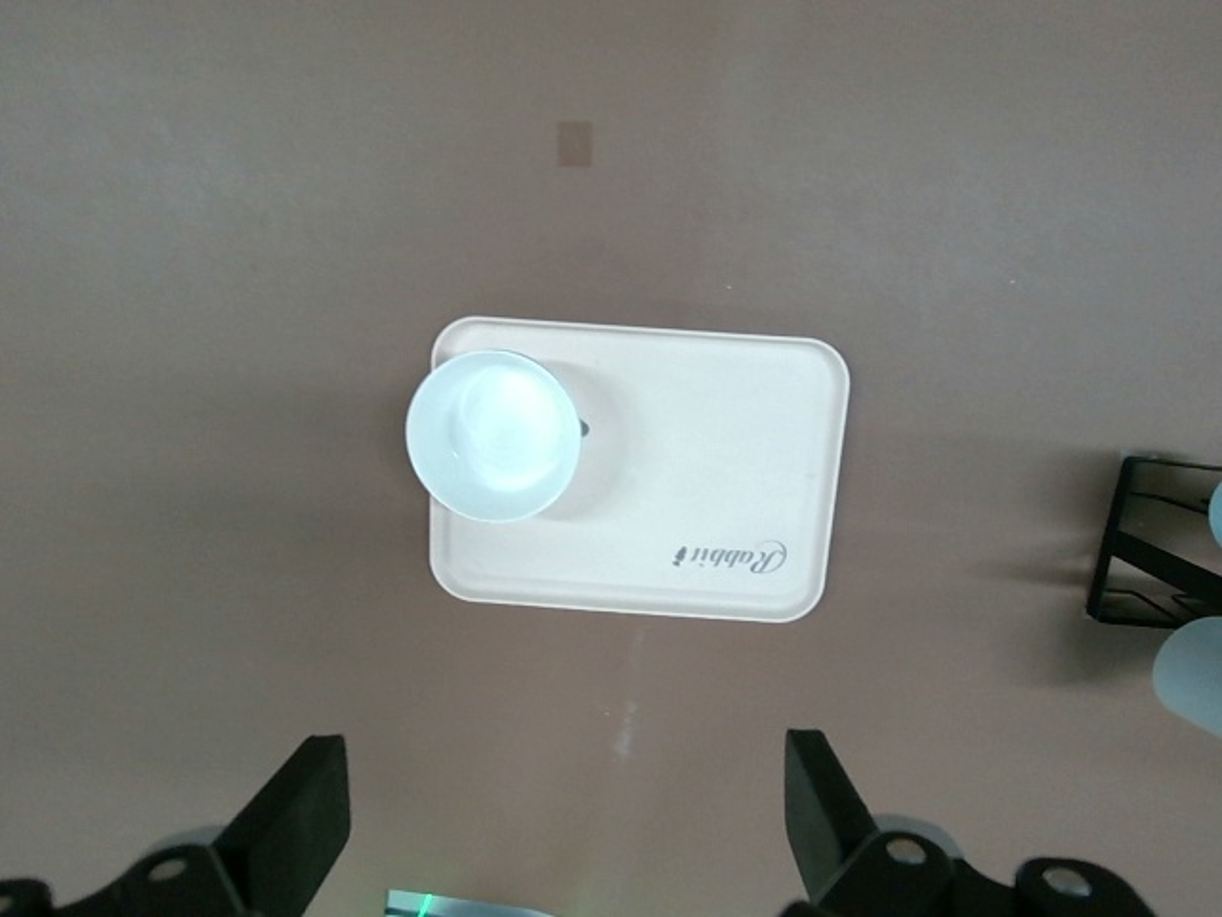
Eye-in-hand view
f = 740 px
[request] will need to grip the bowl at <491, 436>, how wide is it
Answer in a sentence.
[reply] The bowl at <491, 436> is roughly 4.8 inches across.
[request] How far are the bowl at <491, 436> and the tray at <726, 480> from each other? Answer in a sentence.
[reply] The real-world distance between the bowl at <491, 436> and the tray at <726, 480> is approximately 7.1 inches.
